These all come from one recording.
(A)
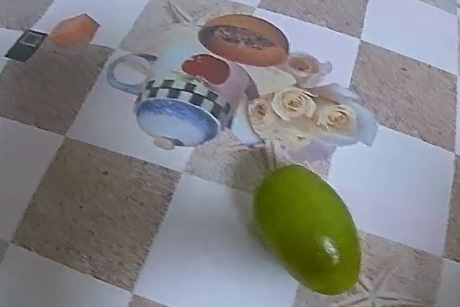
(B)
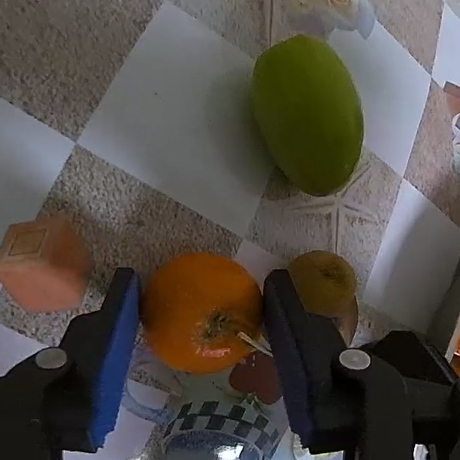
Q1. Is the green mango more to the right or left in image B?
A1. right

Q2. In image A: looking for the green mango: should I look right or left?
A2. right

